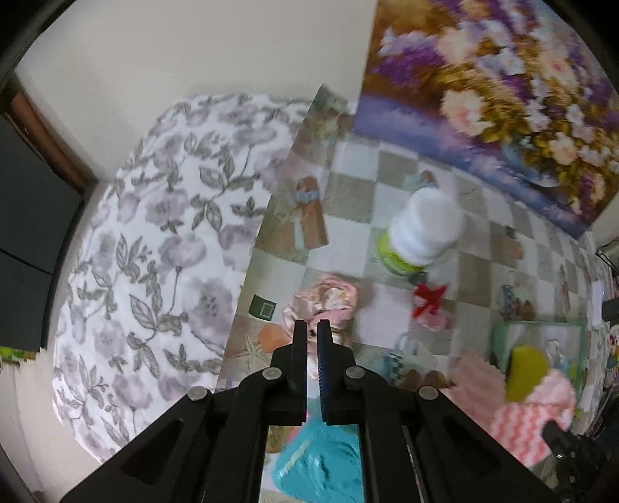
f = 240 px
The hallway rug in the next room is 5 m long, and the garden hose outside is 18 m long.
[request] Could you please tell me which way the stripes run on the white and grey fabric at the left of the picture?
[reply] That fabric has a pattern of flowers and leaves rather than stripes.
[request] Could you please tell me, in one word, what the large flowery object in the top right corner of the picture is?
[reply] Painting
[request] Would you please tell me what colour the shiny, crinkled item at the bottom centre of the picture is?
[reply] Bright turquoise blue
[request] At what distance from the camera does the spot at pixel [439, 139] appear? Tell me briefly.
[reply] Close to 27.4 centimetres.
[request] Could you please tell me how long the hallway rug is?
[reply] 5 m
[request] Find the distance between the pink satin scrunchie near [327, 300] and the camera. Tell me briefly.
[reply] Close to 22.7 centimetres.
